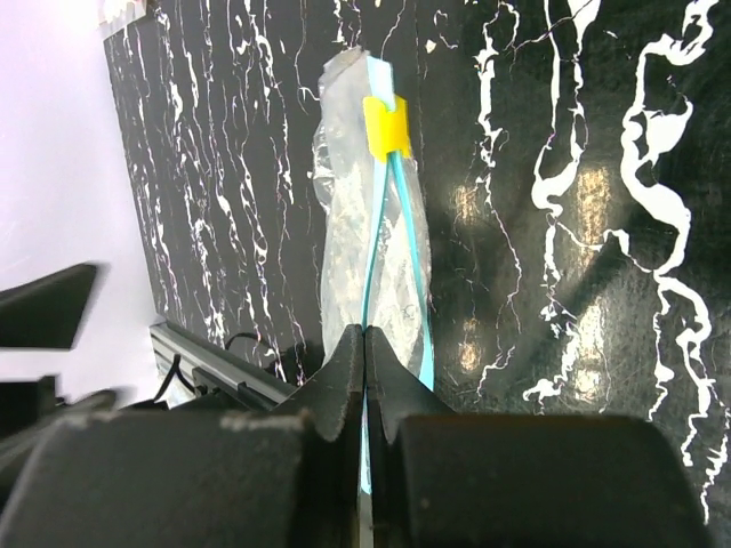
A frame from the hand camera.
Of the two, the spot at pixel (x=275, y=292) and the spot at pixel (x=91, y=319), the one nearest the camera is the spot at pixel (x=275, y=292).
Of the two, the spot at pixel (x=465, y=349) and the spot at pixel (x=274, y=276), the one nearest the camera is the spot at pixel (x=465, y=349).
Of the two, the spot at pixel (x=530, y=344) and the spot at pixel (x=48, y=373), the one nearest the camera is the spot at pixel (x=530, y=344).
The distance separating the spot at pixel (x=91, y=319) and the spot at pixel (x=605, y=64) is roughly 780 mm.
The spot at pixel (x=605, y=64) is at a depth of 177 mm.
